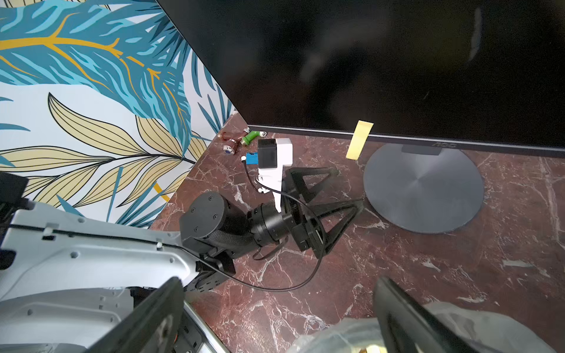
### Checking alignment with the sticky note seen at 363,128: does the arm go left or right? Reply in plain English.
Relative to the gripper, the sticky note seen at 363,128 is on the right.

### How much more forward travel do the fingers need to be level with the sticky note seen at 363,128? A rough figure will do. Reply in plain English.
Looking down the gripper's axis, the fingertips are behind the sticky note seen at 363,128 by 0.21 meters.

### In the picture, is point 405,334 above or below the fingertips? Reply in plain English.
Point 405,334 appears below the fingertips in the picture.

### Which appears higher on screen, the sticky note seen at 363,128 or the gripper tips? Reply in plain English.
The sticky note seen at 363,128 is higher in the shot.

